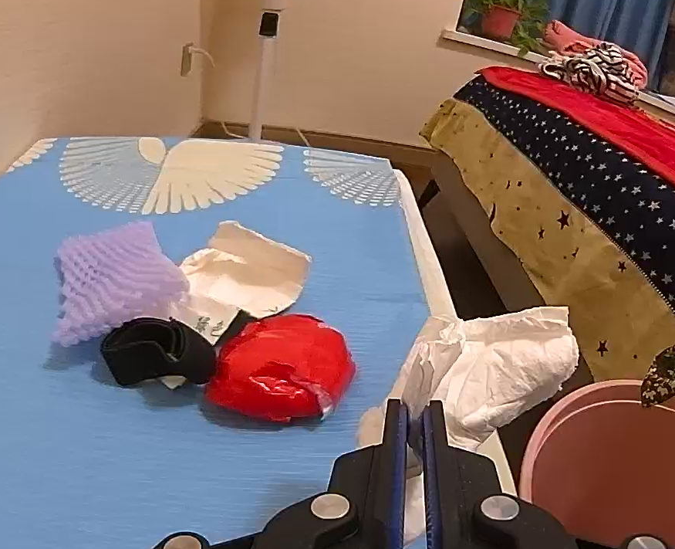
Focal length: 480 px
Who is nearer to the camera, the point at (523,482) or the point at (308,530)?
the point at (308,530)
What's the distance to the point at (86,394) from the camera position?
approx. 9.2 inches
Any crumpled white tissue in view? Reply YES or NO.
YES
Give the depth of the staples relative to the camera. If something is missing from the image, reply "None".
None
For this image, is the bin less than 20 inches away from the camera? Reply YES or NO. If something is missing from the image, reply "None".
YES
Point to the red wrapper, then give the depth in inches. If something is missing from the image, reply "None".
(280,366), 9.3 inches
